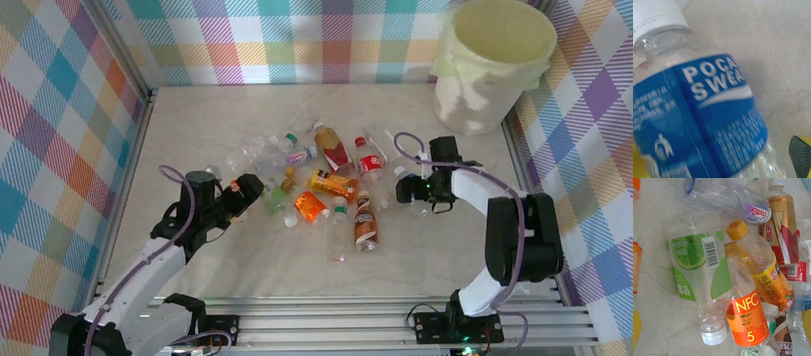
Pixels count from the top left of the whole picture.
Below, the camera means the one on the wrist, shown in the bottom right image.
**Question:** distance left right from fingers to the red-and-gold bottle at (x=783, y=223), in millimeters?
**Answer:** right by 121 millimeters

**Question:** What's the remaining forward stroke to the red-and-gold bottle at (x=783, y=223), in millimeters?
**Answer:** 241 millimeters

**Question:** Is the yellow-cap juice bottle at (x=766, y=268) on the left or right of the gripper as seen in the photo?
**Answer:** right

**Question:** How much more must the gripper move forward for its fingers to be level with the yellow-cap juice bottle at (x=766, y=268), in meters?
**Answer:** 0.159 meters

